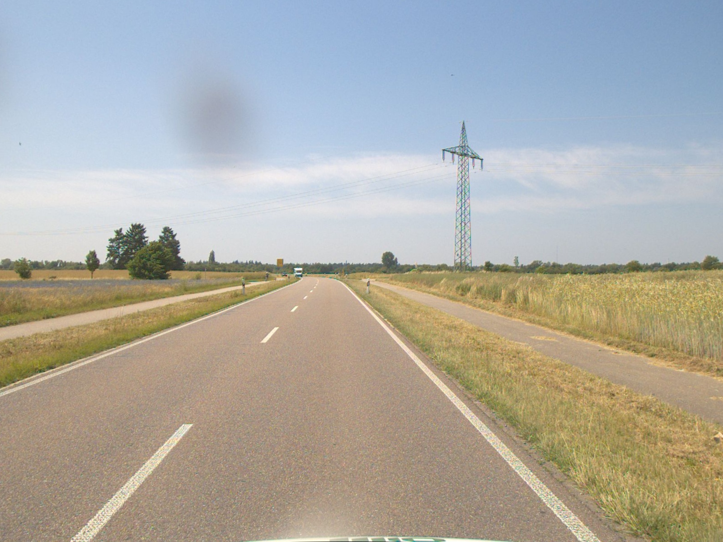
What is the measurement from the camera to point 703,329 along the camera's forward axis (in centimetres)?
1675

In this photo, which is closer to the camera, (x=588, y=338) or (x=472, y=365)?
(x=472, y=365)

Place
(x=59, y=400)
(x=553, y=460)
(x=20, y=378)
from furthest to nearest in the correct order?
(x=20, y=378), (x=59, y=400), (x=553, y=460)

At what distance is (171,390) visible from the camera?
9358mm

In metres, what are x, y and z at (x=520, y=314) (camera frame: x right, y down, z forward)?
(6.14, 1.60, 28.34)

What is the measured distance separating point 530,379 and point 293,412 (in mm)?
3848

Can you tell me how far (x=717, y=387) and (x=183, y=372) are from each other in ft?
28.3

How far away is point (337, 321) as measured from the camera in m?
22.0

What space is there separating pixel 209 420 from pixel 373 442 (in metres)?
1.88

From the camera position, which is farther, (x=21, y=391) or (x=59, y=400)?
(x=21, y=391)

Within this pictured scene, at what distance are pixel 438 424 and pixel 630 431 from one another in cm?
184

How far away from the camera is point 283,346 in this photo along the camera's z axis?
14706mm

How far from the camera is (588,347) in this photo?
18.3 meters

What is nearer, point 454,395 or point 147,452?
point 147,452

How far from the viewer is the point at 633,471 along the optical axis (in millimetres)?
5324

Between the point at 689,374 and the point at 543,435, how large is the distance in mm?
8185

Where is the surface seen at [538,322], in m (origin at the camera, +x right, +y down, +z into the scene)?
(6.16, 1.70, 25.53)

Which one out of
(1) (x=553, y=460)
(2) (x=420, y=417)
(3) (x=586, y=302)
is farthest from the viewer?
(3) (x=586, y=302)

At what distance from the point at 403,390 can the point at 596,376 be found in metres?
4.37

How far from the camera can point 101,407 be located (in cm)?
819

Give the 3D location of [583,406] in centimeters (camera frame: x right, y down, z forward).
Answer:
(254, 148, 844)

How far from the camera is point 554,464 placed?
600 cm

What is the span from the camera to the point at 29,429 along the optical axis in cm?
712
